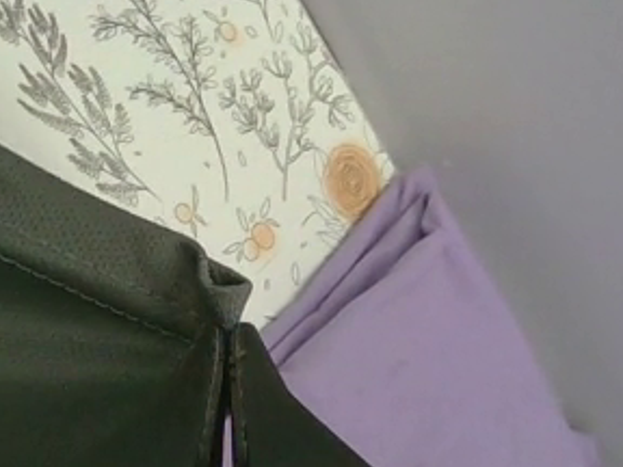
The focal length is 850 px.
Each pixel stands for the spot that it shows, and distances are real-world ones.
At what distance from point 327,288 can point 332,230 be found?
3.4cm

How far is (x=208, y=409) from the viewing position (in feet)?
0.338

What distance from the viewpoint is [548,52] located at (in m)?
0.387

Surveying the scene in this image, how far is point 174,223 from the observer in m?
0.348

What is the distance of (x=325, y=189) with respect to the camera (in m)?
0.410

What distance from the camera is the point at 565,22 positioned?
0.373 metres

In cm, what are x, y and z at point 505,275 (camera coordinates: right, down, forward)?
(10.5, 2.3, 47.5)

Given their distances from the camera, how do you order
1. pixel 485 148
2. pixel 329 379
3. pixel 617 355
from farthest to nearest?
1. pixel 617 355
2. pixel 485 148
3. pixel 329 379

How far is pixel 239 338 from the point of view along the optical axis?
139 mm

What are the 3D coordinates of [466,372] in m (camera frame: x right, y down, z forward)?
(0.073, 0.067, 0.414)

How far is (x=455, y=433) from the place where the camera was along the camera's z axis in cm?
40.5

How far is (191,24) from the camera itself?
370mm

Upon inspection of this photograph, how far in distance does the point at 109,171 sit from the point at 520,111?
0.198 meters

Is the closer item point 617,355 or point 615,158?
point 615,158

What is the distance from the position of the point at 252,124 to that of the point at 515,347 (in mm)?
177

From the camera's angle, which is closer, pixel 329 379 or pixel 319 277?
pixel 329 379

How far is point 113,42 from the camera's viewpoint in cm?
34.2

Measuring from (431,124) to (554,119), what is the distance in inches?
2.52

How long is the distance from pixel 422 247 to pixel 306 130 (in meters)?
0.078

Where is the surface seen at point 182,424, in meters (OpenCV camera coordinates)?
(-0.015, 0.022, 0.097)

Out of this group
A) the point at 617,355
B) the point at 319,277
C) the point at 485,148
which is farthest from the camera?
the point at 617,355

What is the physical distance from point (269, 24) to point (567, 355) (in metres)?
0.247
